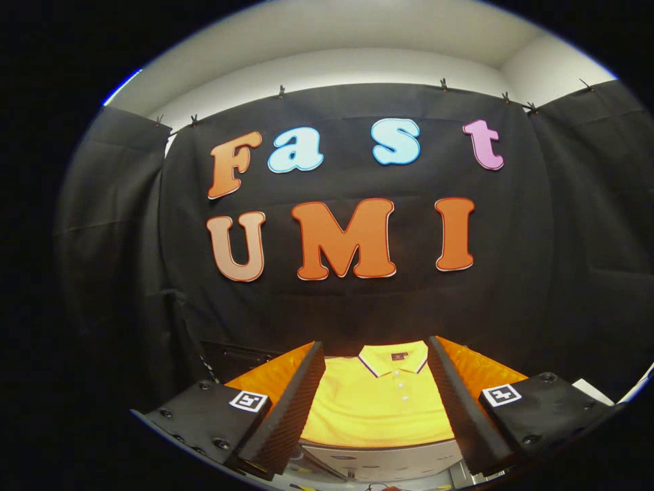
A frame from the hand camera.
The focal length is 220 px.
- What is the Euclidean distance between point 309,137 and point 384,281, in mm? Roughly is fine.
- 739mm
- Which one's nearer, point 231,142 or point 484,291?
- Point 484,291
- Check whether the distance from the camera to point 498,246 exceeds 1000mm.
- No
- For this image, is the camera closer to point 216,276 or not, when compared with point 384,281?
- No
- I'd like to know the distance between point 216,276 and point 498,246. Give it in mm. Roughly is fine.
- 1248mm
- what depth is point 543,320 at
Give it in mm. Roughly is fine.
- 658mm
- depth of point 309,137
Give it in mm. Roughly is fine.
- 838mm
